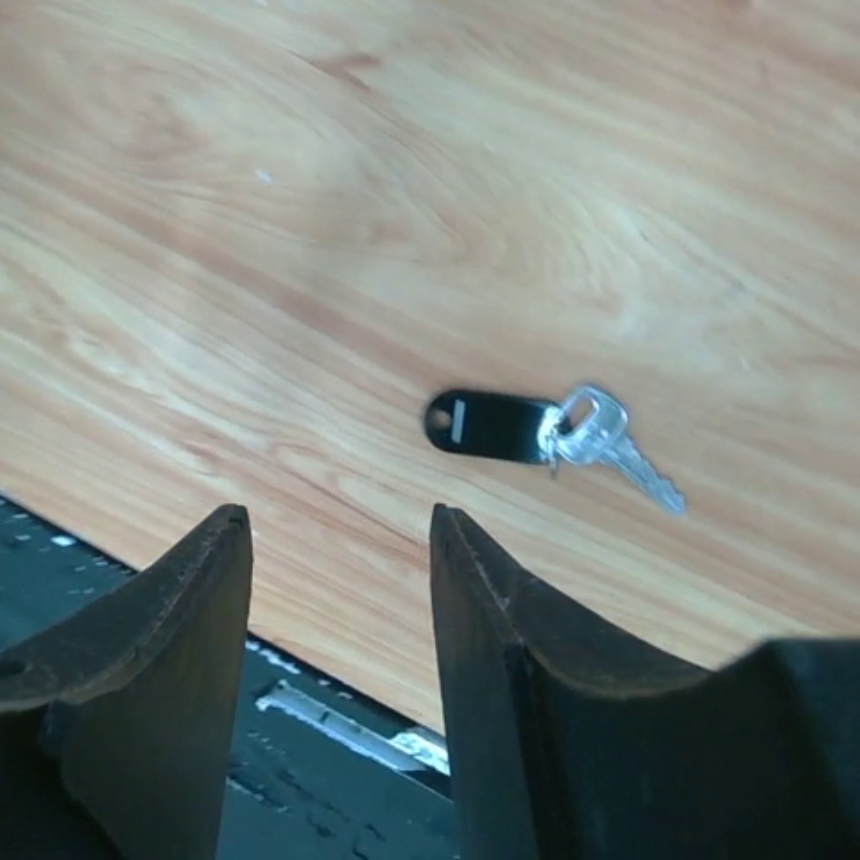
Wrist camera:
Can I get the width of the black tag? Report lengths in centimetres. about 2.1 cm
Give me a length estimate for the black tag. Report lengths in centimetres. about 3.9 cm
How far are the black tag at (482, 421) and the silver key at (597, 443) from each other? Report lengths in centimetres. about 3.8 cm
